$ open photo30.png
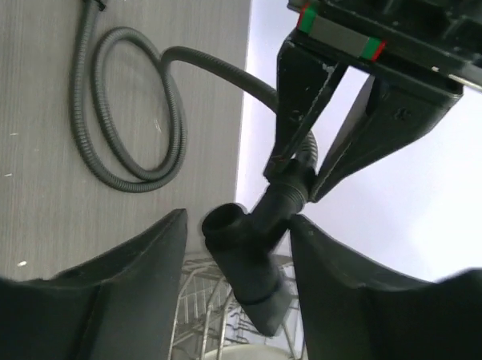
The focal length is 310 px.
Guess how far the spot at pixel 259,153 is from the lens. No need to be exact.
The depth of the spot at pixel 259,153 is 75 cm.
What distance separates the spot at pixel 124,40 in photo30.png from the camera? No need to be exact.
The distance from the camera to the spot at pixel 124,40 in photo30.png comes out to 37 cm.
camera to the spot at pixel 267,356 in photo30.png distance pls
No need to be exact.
The z-distance from the camera to the spot at pixel 267,356 in photo30.png is 45 cm.
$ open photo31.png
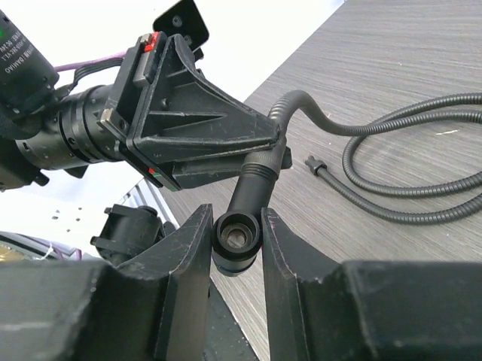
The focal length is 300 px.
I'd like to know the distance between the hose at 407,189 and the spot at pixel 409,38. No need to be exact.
The distance from the hose at 407,189 to the spot at pixel 409,38 is 32 cm.
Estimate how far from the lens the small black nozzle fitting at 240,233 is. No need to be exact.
The z-distance from the camera to the small black nozzle fitting at 240,233 is 14 cm.
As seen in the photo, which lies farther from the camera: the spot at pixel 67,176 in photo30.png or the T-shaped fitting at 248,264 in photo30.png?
Given the spot at pixel 67,176 in photo30.png and the T-shaped fitting at 248,264 in photo30.png, the farther one from the lens is the spot at pixel 67,176 in photo30.png.
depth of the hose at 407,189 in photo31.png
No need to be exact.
The camera sees the hose at 407,189 in photo31.png at a depth of 35 cm.
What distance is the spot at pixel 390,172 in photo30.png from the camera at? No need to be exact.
The distance from the camera to the spot at pixel 390,172 in photo30.png comes out to 65 cm.
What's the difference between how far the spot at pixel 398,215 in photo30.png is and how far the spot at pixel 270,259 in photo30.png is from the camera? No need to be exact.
The distance from the camera to the spot at pixel 398,215 in photo30.png minus the distance to the spot at pixel 270,259 in photo30.png comes out to 52 cm.
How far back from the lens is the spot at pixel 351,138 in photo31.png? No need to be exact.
The camera depth at the spot at pixel 351,138 in photo31.png is 44 cm.
